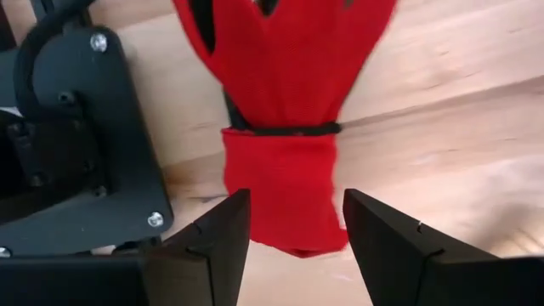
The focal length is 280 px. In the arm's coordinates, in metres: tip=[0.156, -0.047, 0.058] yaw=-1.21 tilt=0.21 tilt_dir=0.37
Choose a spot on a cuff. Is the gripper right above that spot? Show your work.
Cuff: at (280, 200)
Going straight down, the gripper lands at: (292, 178)
Offset right in the image ≈ -0.006 m
Offset up in the image ≈ -0.013 m
Image right, in the arm's axes = (cos(yaw), sin(yaw)) = (cos(-1.21), sin(-1.21)) = (0.353, -0.936)
Image up, in the arm's axes = (-sin(yaw), cos(yaw)) = (0.936, 0.353)
Move = offset right × image right + offset up × image up = -0.006 × (0.353, -0.936) + (-0.013) × (0.936, 0.353) = (-0.014, 0.001) m
Goal = tip + move = (0.156, -0.047) + (-0.014, 0.001) = (0.142, -0.046) m
Distance to move = √((-0.014)² + 0.001²) = 0.014 m
Lined up (within 0.02 m)? 0.014 < 0.02, so yes
